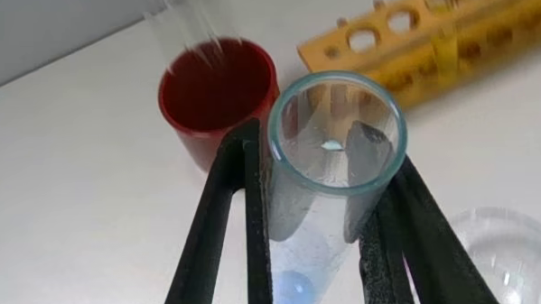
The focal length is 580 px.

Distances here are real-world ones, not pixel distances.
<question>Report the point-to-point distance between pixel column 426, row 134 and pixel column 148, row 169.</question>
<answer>Roughly 22.3cm</answer>
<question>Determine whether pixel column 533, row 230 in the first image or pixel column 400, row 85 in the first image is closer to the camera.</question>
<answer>Pixel column 533, row 230 in the first image</answer>
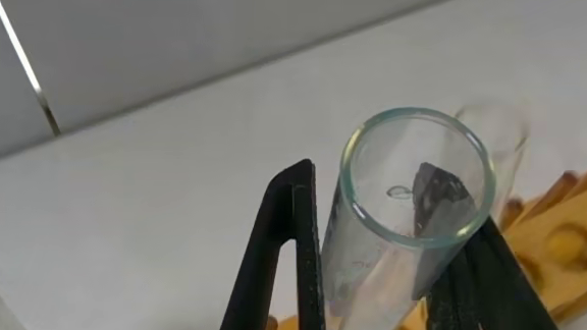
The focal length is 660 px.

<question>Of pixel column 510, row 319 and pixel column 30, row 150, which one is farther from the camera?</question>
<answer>Pixel column 30, row 150</answer>
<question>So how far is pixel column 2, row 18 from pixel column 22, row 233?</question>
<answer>Roughly 11.2cm</answer>
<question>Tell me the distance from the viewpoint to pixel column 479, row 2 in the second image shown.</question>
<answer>Roughly 45.0cm</answer>
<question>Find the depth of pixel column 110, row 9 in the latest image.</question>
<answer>Roughly 32.5cm</answer>
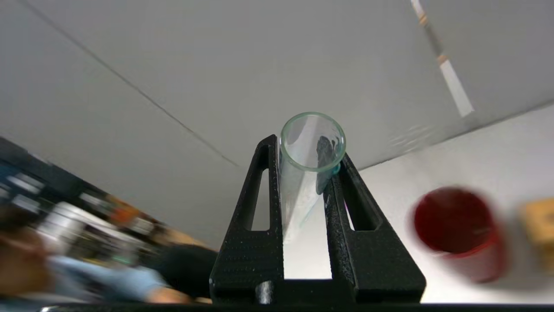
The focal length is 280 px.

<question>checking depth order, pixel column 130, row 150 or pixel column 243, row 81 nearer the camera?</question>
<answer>Pixel column 243, row 81</answer>
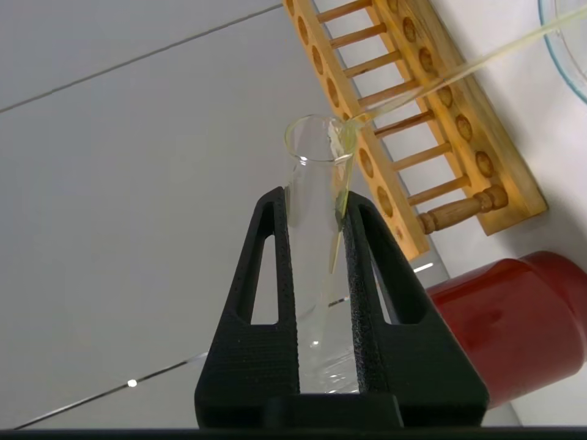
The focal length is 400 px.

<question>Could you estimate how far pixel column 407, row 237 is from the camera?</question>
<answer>Roughly 24.8cm</answer>
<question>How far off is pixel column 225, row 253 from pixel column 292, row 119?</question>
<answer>Roughly 18.7cm</answer>
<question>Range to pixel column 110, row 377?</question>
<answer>Roughly 45.3cm</answer>
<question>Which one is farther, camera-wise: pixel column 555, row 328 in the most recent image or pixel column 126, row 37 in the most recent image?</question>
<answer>Pixel column 126, row 37 in the most recent image</answer>
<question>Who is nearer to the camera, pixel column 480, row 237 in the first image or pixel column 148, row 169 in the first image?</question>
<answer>Pixel column 480, row 237 in the first image</answer>
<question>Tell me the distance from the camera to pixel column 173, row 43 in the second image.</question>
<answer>Roughly 36.5cm</answer>
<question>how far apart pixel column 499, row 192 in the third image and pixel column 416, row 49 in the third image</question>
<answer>Roughly 21.1cm</answer>
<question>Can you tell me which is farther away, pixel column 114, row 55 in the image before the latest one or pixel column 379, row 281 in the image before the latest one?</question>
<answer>Pixel column 114, row 55 in the image before the latest one</answer>
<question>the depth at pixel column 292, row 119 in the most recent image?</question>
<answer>Roughly 50.2cm</answer>
